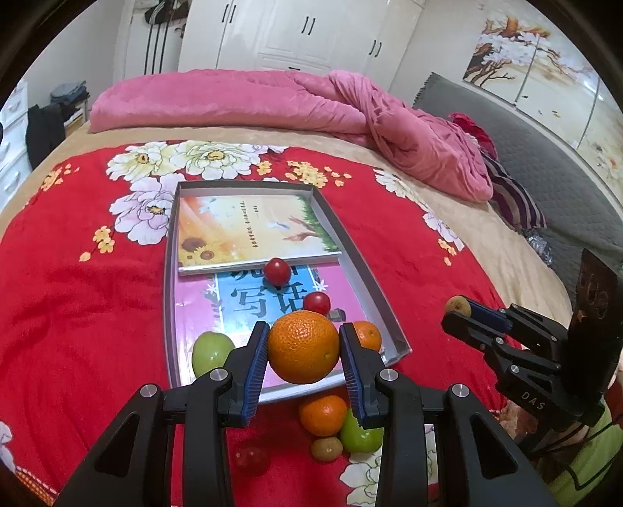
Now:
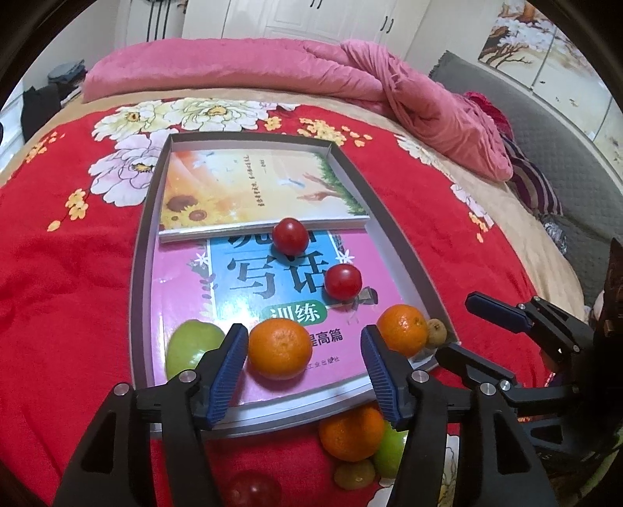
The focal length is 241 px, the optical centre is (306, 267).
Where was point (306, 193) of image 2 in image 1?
[291, 234]
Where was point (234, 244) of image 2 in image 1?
[235, 277]
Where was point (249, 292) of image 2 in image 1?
[247, 313]
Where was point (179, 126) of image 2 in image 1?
[184, 170]
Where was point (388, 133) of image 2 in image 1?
[367, 168]
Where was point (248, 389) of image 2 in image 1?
hidden
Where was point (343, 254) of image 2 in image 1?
[319, 283]
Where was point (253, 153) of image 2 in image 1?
[247, 199]
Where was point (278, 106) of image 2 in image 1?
[269, 149]
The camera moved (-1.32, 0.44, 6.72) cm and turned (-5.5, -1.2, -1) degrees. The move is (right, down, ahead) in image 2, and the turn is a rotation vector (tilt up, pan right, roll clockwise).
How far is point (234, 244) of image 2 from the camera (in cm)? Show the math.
Same point in image 1: (235, 277)
Lens distortion: small
With the camera's turn undone = (235, 277) rotated by (5.5, 1.2, 1) degrees = (240, 253)
Parallax in y = 253 - 244 = 9 px, too small to triangulate
Depth ≈ 19.3 cm
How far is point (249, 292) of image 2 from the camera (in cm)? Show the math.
Same point in image 1: (247, 313)
Lens distortion: small
With the camera's turn undone = (247, 313) rotated by (5.5, 1.2, 1) degrees = (252, 288)
Parallax in y = 288 - 292 = -4 px, too small to triangulate
Depth ≈ 17.2 cm
